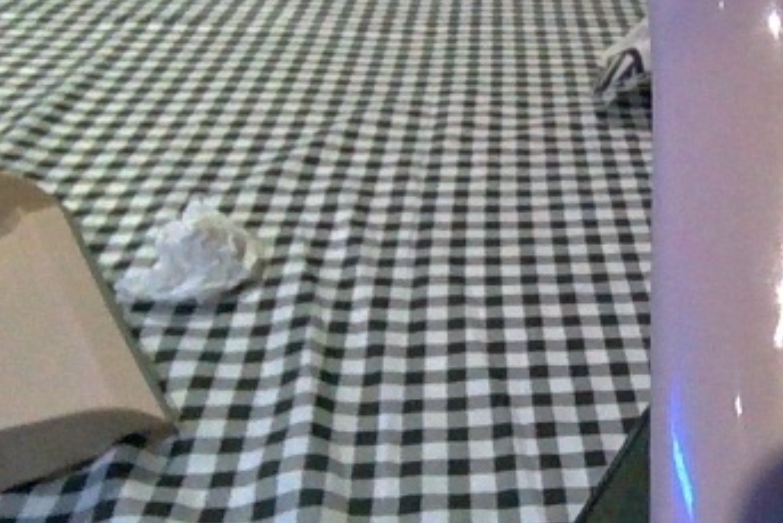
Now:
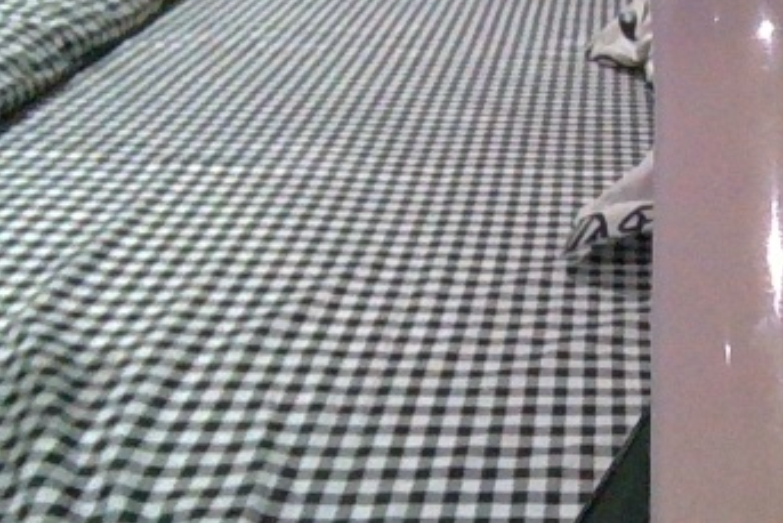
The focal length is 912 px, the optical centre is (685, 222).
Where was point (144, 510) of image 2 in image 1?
[177, 346]
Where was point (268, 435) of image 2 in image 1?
[308, 269]
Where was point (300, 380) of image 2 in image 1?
[329, 218]
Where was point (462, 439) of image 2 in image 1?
[527, 268]
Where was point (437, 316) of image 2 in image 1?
[465, 157]
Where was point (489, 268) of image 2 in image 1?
[511, 113]
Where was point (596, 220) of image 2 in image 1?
[629, 56]
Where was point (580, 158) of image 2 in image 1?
[582, 17]
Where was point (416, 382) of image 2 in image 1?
[460, 217]
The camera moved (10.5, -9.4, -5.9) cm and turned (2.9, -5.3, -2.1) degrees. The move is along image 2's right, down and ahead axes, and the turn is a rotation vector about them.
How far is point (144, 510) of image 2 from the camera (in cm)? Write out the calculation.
Same point in image 1: (177, 346)
Lens distortion: small
Without the rotation = (177, 346) rotated by (-2.9, 5.3, 2.1) degrees = (274, 370)
Parallax in y = 370 - 510 = -140 px
Pixels from centre = 370 - 222 = 148 px
Depth = (focal length * move down - pixels from centre * move ahead) / parallax = (912 * (-9.4) - 148 * (-5.9)) / (-140) = (-8572.8 - (-873.2)) / (-140) = -7699.6 / (-140) = 55.0 cm
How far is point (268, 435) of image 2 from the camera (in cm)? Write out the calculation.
Same point in image 1: (308, 269)
Lens distortion: small
Without the rotation = (308, 269) rotated by (-2.9, 5.3, 2.1) degrees = (400, 301)
Parallax in y = 301 - 435 = -134 px
Pixels from centre = 301 - 222 = 79 px
Depth = (focal length * move down - pixels from centre * move ahead) / parallax = (912 * (-9.4) - 79 * (-5.9)) / (-134) = (-8572.8 - (-466.1)) / (-134) = -8106.7 / (-134) = 60.5 cm
